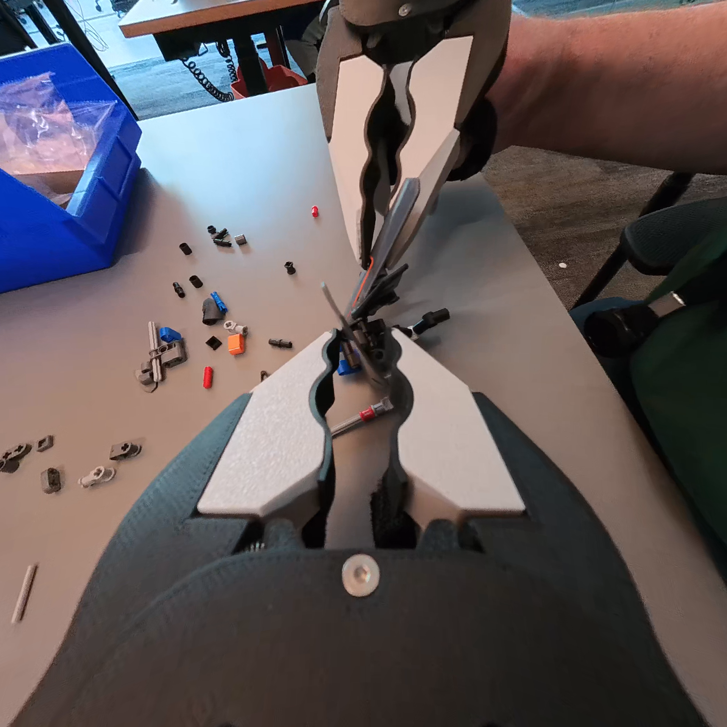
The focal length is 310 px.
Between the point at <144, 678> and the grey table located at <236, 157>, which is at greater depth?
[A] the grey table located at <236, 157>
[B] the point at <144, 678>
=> A
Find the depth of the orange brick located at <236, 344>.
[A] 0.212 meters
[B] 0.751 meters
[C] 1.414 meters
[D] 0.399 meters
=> A
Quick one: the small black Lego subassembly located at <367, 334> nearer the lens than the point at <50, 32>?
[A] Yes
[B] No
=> A
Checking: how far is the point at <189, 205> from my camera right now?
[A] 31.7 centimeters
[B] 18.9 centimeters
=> A
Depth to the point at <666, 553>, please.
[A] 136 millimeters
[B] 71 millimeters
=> A
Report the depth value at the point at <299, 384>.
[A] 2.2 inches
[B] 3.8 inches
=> B
